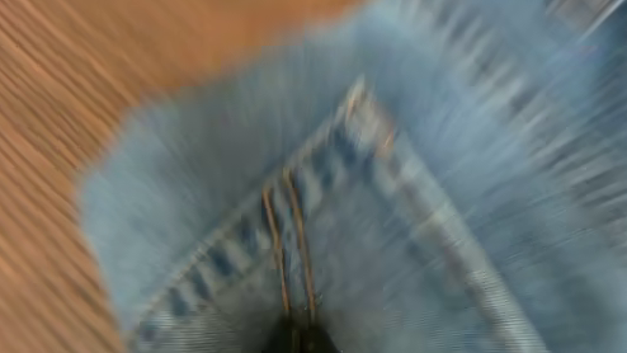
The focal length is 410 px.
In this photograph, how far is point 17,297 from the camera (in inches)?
5.83

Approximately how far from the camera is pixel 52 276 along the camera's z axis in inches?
5.90

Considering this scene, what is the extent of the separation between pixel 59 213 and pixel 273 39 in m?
0.11

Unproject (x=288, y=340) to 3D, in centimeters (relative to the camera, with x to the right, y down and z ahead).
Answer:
(-0.5, 3.2, 7.9)

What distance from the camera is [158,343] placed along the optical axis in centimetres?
14.5

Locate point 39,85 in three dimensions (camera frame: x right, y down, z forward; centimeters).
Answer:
(-11.2, -3.7, 16.6)

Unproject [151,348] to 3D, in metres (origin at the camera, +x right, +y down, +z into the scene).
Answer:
(-0.058, 0.062, 0.144)

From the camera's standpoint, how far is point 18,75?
0.545 ft

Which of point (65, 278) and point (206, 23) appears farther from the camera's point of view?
point (206, 23)

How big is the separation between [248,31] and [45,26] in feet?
0.28

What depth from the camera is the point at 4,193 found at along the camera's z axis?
15.6 cm

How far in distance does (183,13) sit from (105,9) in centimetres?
3.3

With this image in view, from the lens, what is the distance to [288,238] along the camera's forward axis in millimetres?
151

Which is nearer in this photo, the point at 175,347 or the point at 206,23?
the point at 175,347

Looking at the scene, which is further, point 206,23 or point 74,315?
point 206,23

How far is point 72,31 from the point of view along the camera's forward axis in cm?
17.2

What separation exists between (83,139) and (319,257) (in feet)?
0.34

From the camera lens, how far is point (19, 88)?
0.541 ft

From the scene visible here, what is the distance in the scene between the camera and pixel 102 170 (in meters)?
0.16

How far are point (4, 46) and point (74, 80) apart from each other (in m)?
0.03

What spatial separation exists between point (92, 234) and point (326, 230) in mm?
89
